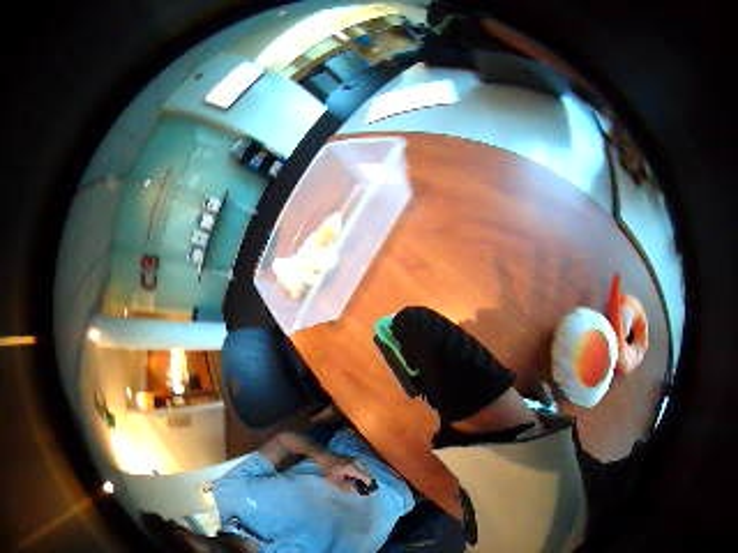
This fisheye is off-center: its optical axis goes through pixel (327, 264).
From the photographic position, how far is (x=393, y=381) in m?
0.232
